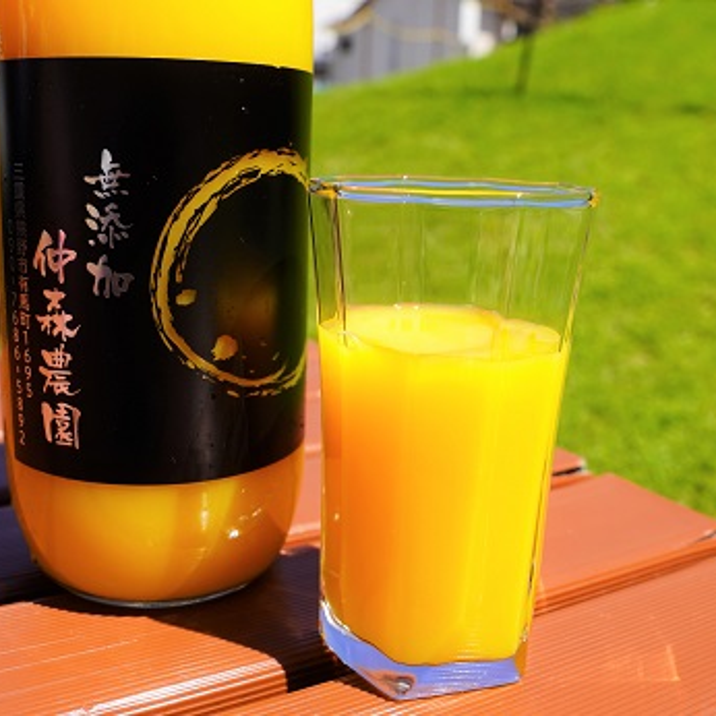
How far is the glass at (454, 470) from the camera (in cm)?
18.4
